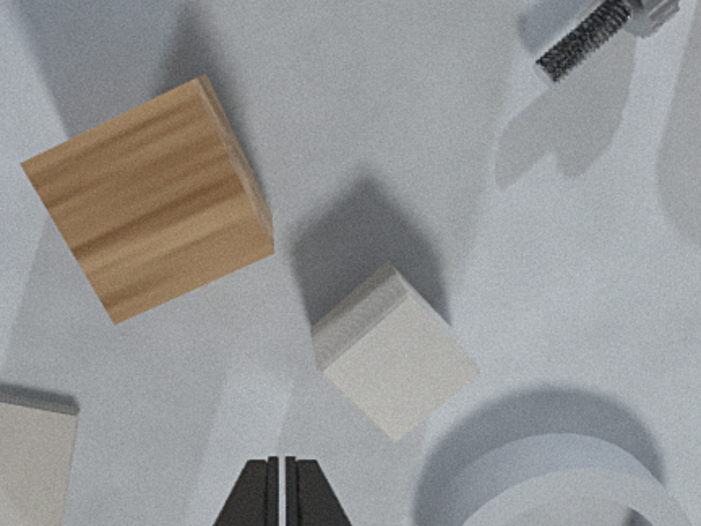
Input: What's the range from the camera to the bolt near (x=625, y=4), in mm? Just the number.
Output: 215
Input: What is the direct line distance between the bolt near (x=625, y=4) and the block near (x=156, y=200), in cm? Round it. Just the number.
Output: 15
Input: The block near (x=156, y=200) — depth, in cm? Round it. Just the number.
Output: 18
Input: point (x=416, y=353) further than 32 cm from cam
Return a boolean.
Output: False
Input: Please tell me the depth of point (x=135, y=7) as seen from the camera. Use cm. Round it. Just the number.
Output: 21
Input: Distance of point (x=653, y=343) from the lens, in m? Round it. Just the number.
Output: 0.27
